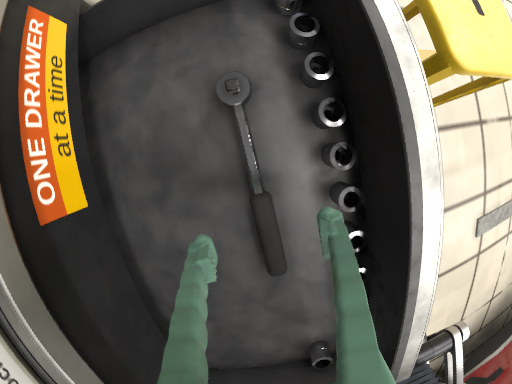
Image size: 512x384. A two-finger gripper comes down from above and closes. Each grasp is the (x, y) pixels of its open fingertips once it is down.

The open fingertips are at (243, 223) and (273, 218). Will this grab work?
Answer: No

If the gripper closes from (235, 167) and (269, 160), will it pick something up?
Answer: Yes

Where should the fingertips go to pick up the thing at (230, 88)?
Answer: [[240, 181], [271, 173]]

